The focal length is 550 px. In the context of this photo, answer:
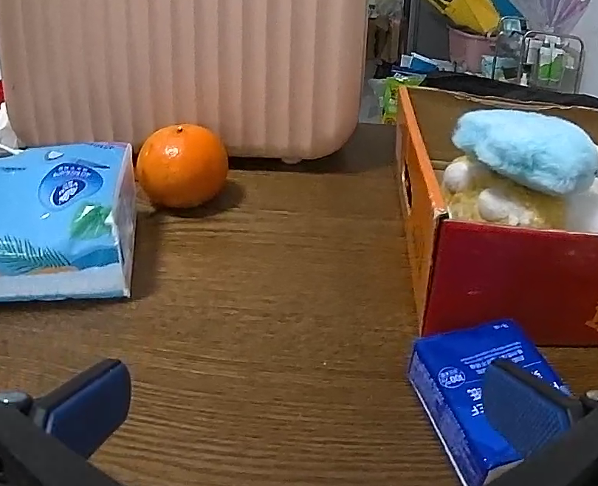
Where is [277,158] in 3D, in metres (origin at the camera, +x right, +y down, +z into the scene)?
(-0.018, -0.071, 0.461)

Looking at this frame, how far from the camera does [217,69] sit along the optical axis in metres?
0.395

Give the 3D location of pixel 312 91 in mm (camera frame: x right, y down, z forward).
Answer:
(10, -112, 402)

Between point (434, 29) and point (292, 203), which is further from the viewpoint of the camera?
point (434, 29)

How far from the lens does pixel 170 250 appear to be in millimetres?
337

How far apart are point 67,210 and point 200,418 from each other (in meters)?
0.128

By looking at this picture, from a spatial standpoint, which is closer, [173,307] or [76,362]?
[76,362]

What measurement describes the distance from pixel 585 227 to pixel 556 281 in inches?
2.70

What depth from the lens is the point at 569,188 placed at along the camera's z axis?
25.7 cm

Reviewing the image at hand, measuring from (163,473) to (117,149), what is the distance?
0.678 ft

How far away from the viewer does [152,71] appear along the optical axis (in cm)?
39.7

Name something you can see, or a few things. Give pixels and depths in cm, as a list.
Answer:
- handkerchief pack (466, 385): 20.8 cm
- orange (182, 167): 35.6 cm
- light blue tissue pack (16, 226): 26.0 cm
- pink ribbed suitcase (179, 15): 37.5 cm

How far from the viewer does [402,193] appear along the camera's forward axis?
1.257 feet

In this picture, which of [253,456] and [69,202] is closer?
[253,456]

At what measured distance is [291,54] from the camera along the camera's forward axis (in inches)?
15.27

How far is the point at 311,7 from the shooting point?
1.209ft

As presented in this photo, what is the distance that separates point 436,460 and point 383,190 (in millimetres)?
248

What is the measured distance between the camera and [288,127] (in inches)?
16.38
